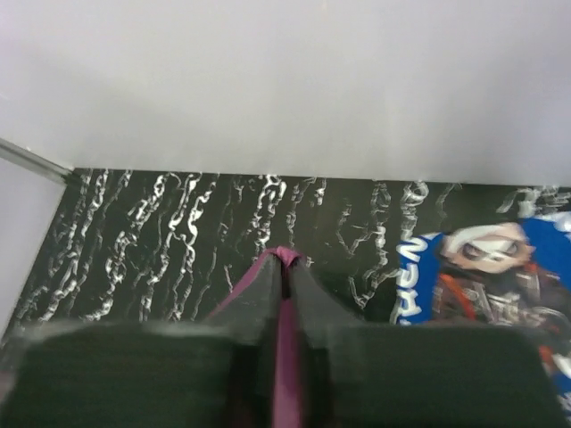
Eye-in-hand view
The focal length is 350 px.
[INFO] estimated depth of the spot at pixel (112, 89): 16.1 inches
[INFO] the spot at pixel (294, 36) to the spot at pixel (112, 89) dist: 9.9 inches
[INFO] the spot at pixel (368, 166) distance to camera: 18.2 inches
